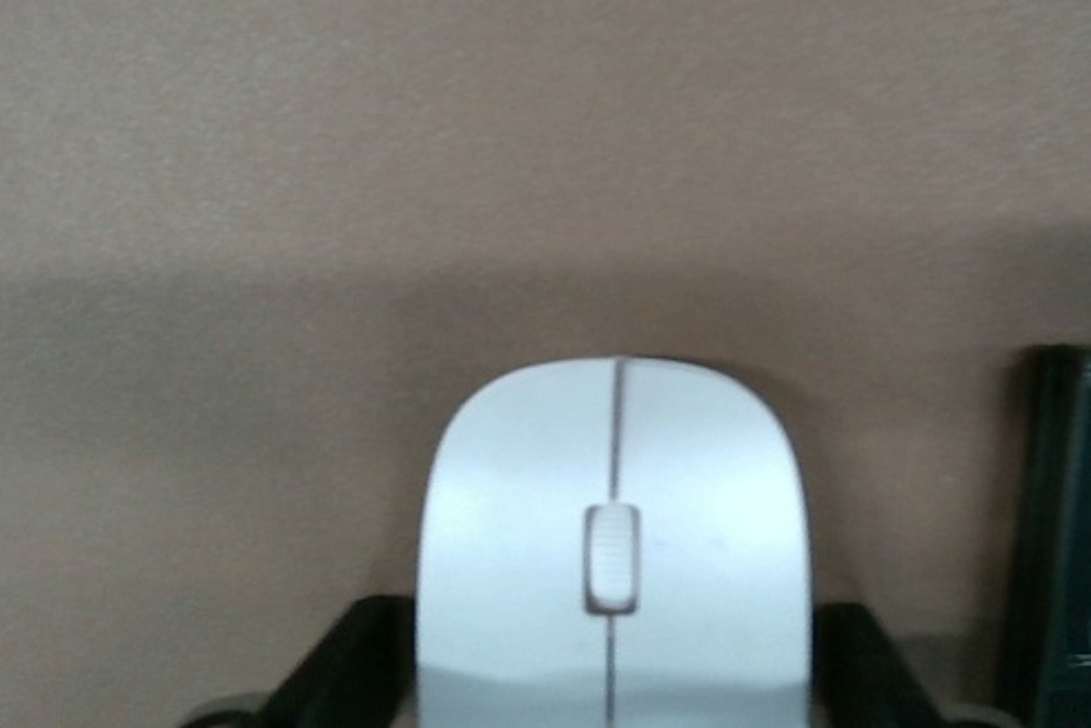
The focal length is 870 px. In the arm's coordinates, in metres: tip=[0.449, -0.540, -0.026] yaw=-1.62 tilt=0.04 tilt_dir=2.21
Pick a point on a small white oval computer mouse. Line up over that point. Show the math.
Small white oval computer mouse: at (611, 613)
Where the gripper would land: (614, 667)
Offset right in the picture ~ 0.004 m
Offset up in the picture ~ 0.029 m
Picture right, in the arm's axes = (cos(yaw), sin(yaw)) = (cos(-1.62), sin(-1.62)) = (-0.049, -0.999)
Picture up, in the arm's axes = (-sin(yaw), cos(yaw)) = (0.999, -0.049)
Move = offset right * picture right + offset up * picture up = 0.004 * (-0.049, -0.999) + 0.029 * (0.999, -0.049) = (0.029, -0.005) m
New position = tip + move = (0.449, -0.540) + (0.029, -0.005) = (0.478, -0.545) m
Length of the move = sqrt(0.029**2 + (-0.005)**2) = 0.029 m
Lined up to begin with (within 0.02 m)? 0.029 >= 0.02, so no
